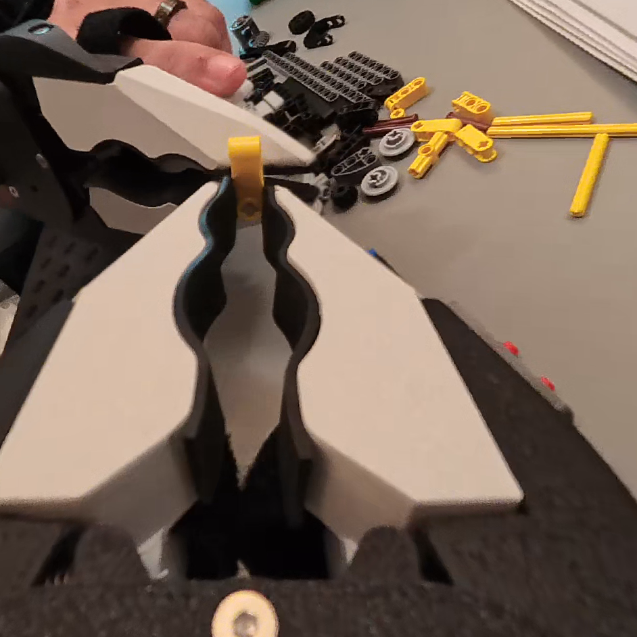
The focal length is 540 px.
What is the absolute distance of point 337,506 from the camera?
0.074 meters

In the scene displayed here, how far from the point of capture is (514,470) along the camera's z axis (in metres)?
0.073

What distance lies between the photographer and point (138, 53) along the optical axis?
0.179m

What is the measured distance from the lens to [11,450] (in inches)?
2.69

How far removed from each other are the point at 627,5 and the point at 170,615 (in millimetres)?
293

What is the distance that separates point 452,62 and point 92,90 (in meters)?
0.209

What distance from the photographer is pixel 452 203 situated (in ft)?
0.784

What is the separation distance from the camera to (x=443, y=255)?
0.227m

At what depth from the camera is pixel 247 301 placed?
0.867 feet

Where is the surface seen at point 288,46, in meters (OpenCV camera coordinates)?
(-0.024, -0.201, 0.379)

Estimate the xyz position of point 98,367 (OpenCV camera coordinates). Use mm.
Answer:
(-34, 7, 80)

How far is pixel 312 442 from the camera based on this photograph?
0.242ft
